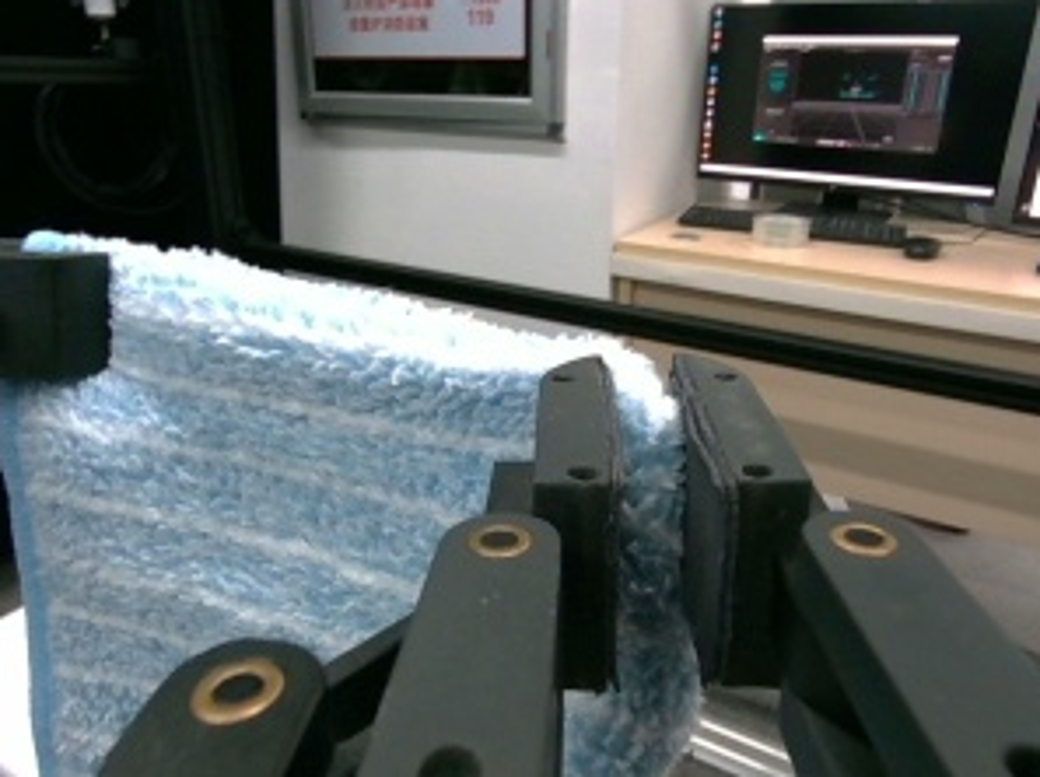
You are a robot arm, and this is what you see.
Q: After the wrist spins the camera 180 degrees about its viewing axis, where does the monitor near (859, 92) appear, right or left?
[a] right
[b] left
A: b
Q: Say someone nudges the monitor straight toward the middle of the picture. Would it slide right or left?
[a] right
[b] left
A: b
